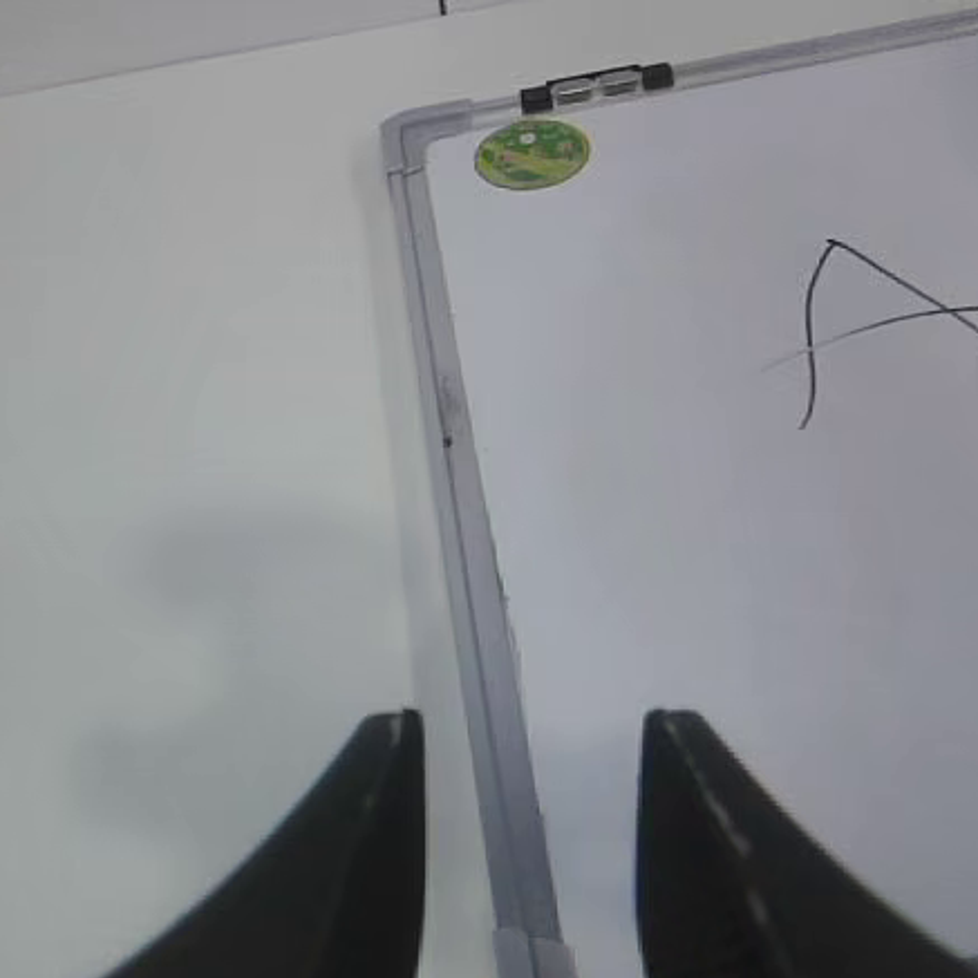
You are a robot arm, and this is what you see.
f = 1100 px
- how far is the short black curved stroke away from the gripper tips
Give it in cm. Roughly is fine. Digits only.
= 44
